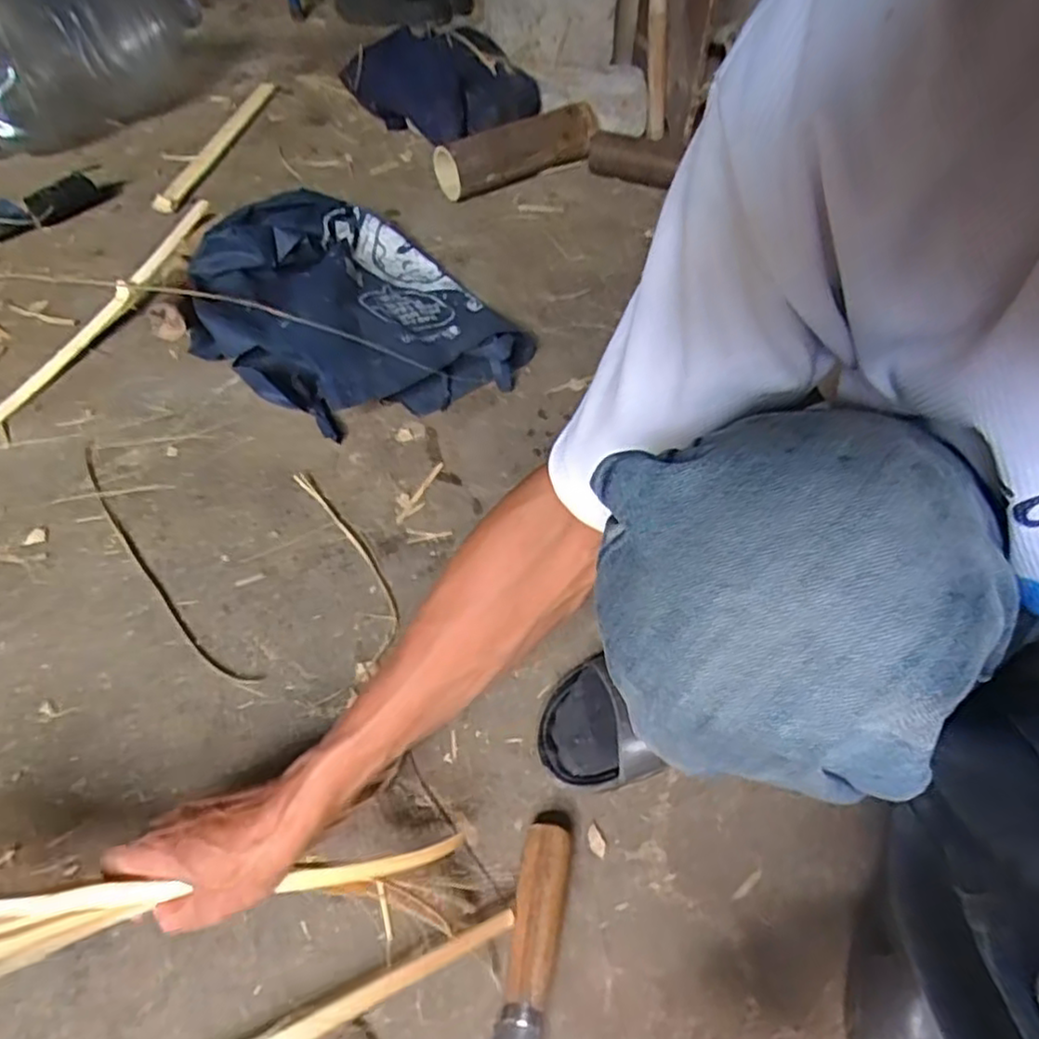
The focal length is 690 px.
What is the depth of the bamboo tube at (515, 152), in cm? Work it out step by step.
Edges: (435, 178), (598, 122)
Actual size ≈ 29.0 cm
Apparent size = √((598 - 435)² + (178 - 122)²) = 172 px
Distance from the camera = focal length × actual size / apparent size = 690 × 29.0 / 172 = 116.3 cm
